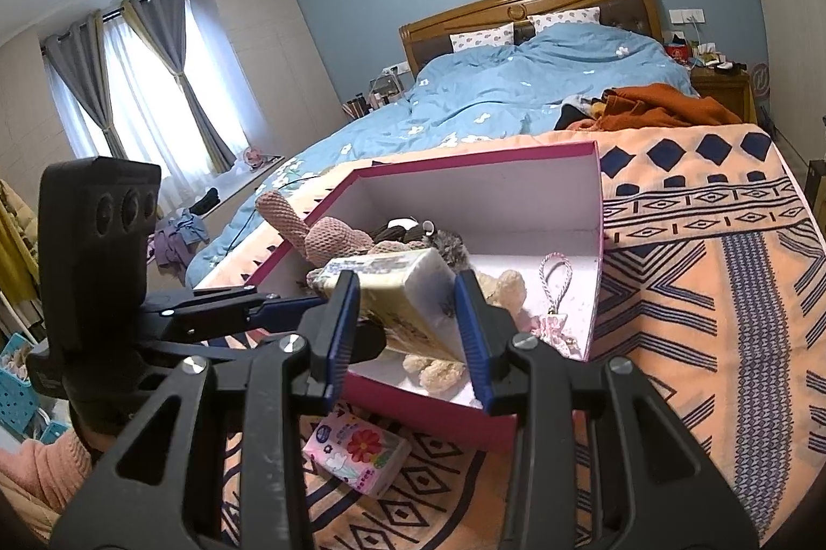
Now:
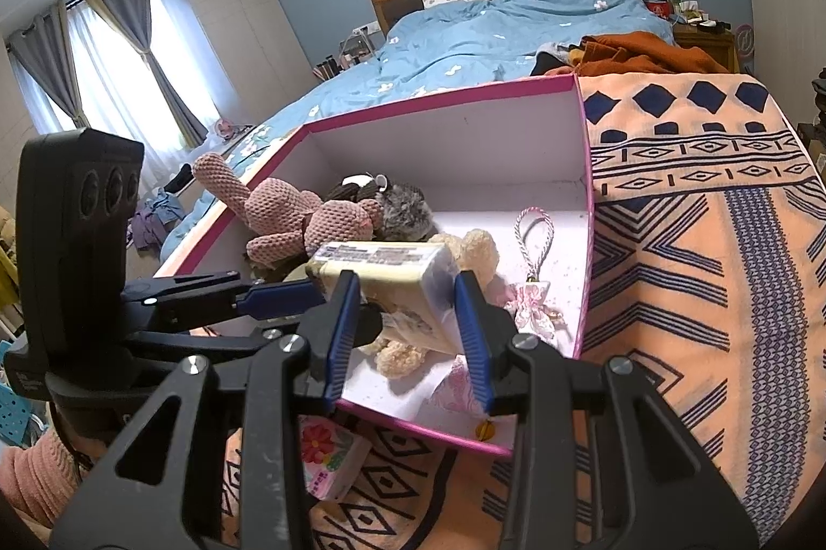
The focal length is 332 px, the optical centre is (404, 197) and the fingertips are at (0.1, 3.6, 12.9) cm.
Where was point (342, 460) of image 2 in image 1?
[388, 459]
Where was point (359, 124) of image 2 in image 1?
[405, 173]
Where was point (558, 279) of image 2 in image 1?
[574, 312]
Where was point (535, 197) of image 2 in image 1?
[557, 244]
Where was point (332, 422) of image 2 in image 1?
[379, 427]
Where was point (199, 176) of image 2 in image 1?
[261, 209]
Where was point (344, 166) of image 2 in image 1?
[389, 210]
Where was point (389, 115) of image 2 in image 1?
[436, 169]
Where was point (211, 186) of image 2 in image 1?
[273, 219]
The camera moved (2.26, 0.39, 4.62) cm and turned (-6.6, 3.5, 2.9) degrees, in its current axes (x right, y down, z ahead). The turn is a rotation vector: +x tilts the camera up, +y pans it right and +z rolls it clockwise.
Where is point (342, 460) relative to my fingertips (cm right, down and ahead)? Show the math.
In image 1: (388, 459)
Lens distortion: large, but it has little effect on this depth
With the camera's turn undone = (388, 459) rotated by (6.6, -3.5, -2.9) degrees = (381, 404)
Parallax in y = 404 - 460 = -56 px
Pixels from centre = 404 - 197 = 207 px
Depth = (focal length · move down - pixels from centre · move ahead) / parallax = (332 · 0.39 - 207 · 4.62) / (-56) = (129.48 - 956.34) / (-56) = -826.86 / (-56) = 14.8 cm
Right of the camera ≈ -3.7 cm
Down from the camera ≈ 15.7 cm
Offset = (right, down, depth) - fingertips = (-3.7, 15.7, 14.8) - (0.1, 3.6, 12.9) = (-3.8, 12.1, 1.9) cm
Between the fingers? no
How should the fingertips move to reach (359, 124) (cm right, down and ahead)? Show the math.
In image 1: (405, 173)
Lens distortion: too large to triangulate
Estimated depth ≈ 32.5 cm
Right of the camera ≈ -4.6 cm
Down from the camera ≈ -7.3 cm
Offset = (right, down, depth) - fingertips = (-4.6, -7.3, 32.5) - (0.1, 3.6, 12.9) = (-4.7, -10.9, 19.6) cm
Between the fingers? no
